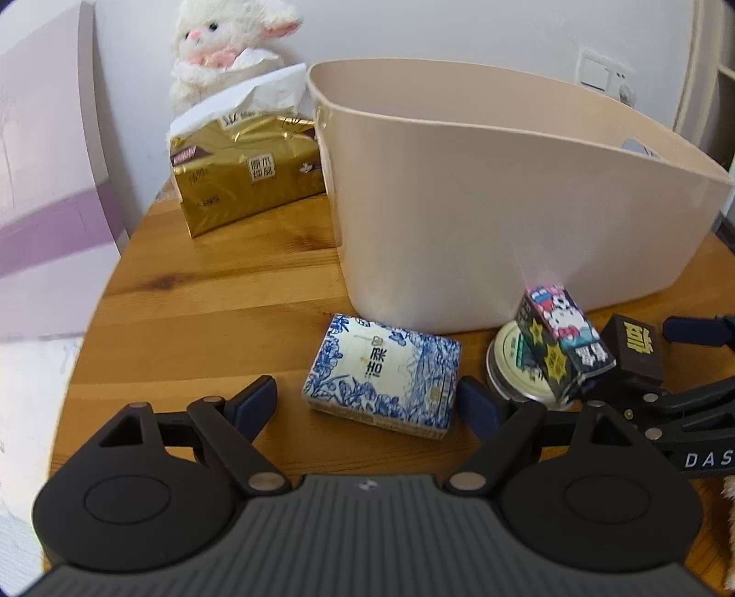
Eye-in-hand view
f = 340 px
<question>Camera-to-beige plastic bin at (x=473, y=183) range (m)?</question>
<answer>0.106 m.</answer>
<question>Can I get the width of the blue-and-white patterned box at (x=373, y=374) (m)?</question>
<answer>0.064 m.</answer>
<question>Quick one: the colourful small box at (x=570, y=353) or the white plush toy at (x=218, y=36), which is farther out from the camera?</question>
<answer>The white plush toy.</answer>
